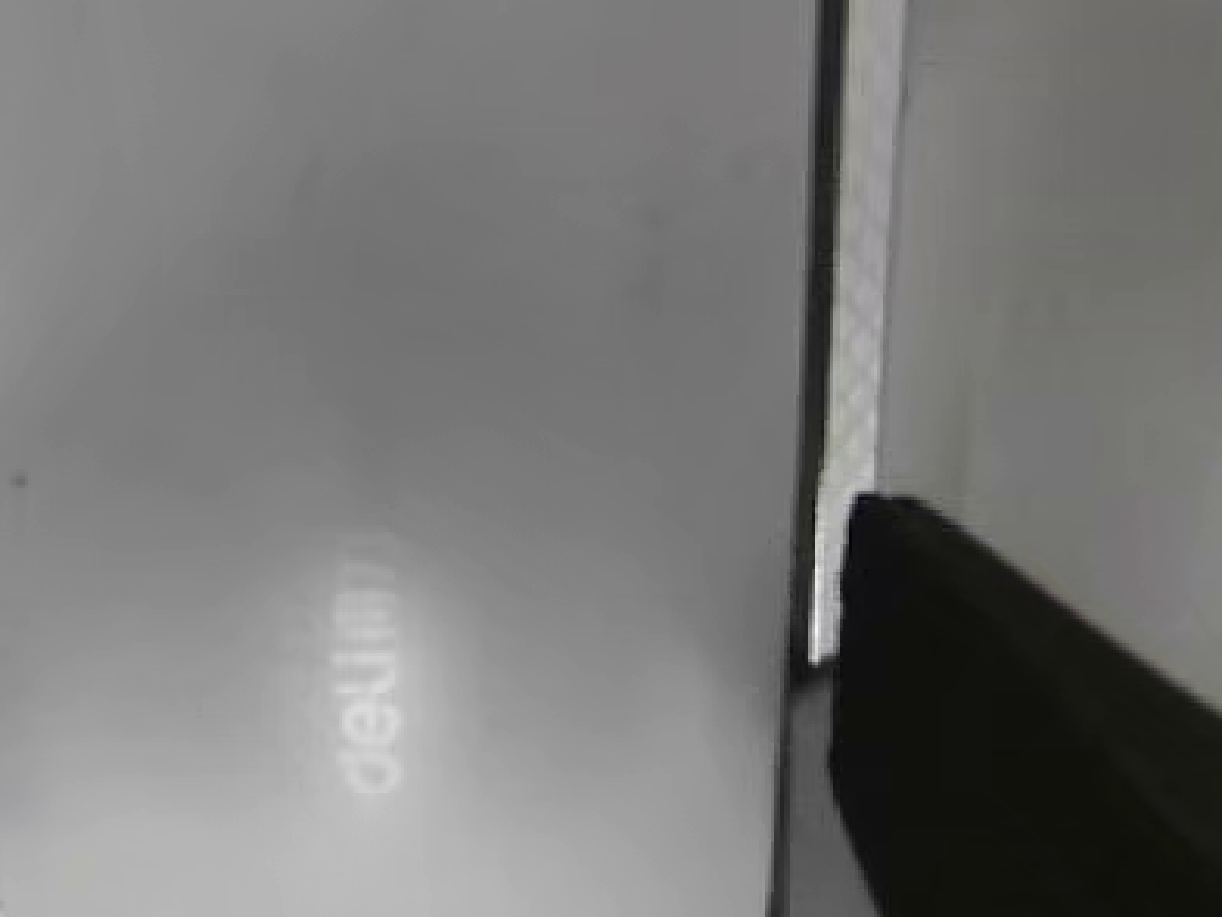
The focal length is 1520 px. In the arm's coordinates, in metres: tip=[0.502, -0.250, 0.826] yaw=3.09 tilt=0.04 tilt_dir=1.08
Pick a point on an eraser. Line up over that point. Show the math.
Eraser: pixel (380, 595)
Going straight down, the gripper lands at: (387, 607)
Error right in the picture ≈ 0.000 m
Error up in the picture ≈ 0.005 m
Picture right, in the arm's axes = (cos(yaw), sin(yaw)) = (cos(3.09), sin(3.09)) = (-0.999, 0.052)
Picture up, in the arm's axes = (-sin(yaw), cos(yaw)) = (-0.052, -0.999)
Move = error right × picture right + error up × picture up = 0.000 × (-0.999, 0.052) + 0.005 × (-0.052, -0.999) = (0.000, -0.005) m
Goal = tip + move = (0.502, -0.250) + (0.000, -0.005) = (0.502, -0.255) m
Distance to move = √(0.000² + (-0.005)²) = 0.005 m
Lined up before the move (within 0.02 m)? 0.005 < 0.02, so yes
